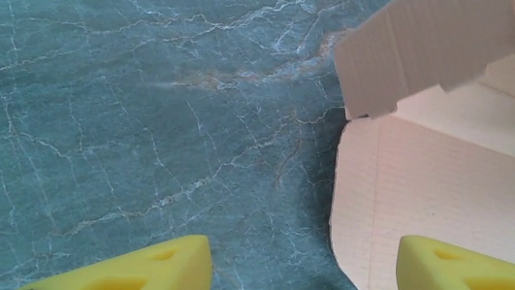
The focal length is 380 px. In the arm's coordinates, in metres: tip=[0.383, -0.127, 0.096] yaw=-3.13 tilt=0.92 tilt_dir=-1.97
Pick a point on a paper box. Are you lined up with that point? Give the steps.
Paper box: at (470, 72)
Where the gripper would land if it went straight down: (215, 256)
Offset right in the image ≈ 0.059 m
Offset up in the image ≈ 0.058 m
Image right, in the arm's axes = (cos(yaw), sin(yaw)) = (cos(-3.13), sin(-3.13)) = (-1.000, -0.012)
Image up, in the arm's axes = (-sin(yaw), cos(yaw)) = (0.012, -1.000)
Move = offset right × image right + offset up × image up = 0.059 × (-1.000, -0.012) + 0.058 × (0.012, -1.000) = (-0.058, -0.059) m
Target = tip + move = (0.383, -0.127) + (-0.058, -0.059) = (0.325, -0.186) m
Length of the move = √((-0.058)² + (-0.059)²) = 0.083 m
Lined up (within 0.02 m)? 0.083 ≥ 0.02, so no
